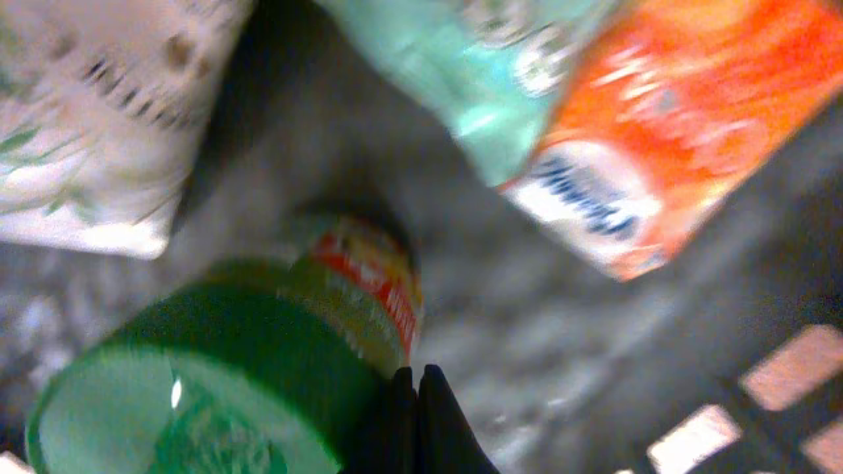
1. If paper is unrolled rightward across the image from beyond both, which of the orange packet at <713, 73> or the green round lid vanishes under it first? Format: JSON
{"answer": "the green round lid"}
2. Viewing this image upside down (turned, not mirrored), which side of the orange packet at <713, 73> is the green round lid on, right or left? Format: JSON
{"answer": "right"}
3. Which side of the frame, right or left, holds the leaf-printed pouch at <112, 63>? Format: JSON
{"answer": "left"}
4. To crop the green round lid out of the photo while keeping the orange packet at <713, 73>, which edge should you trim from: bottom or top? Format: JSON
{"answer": "bottom"}
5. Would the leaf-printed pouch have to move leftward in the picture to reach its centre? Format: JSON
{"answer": "no"}
